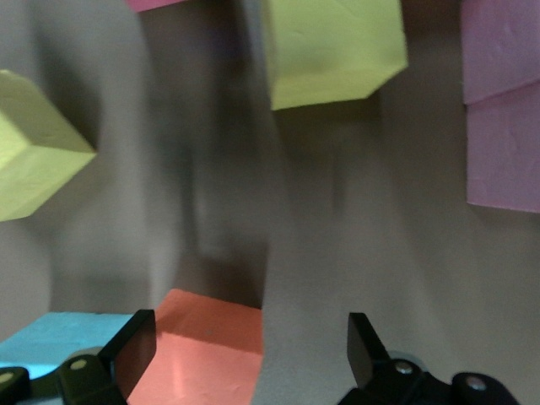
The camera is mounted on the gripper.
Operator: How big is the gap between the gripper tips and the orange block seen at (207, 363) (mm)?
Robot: 26 millimetres
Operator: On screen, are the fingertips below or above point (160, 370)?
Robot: above
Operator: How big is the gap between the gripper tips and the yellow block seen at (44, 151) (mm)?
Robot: 131 millimetres
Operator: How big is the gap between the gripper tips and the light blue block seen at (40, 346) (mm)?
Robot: 108 millimetres
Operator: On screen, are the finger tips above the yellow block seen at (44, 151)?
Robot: no
